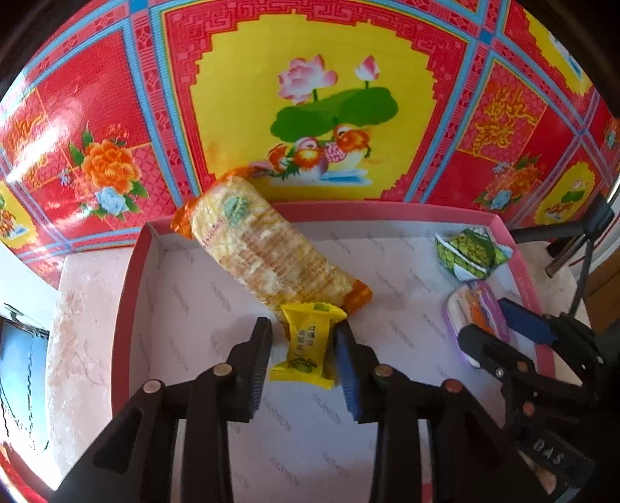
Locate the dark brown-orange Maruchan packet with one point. I'd need a view that shows the dark brown-orange Maruchan packet, and this one doesn't.
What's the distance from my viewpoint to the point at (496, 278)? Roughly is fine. approximately 6 in
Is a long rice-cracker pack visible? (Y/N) Y
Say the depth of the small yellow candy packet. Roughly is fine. approximately 4 in
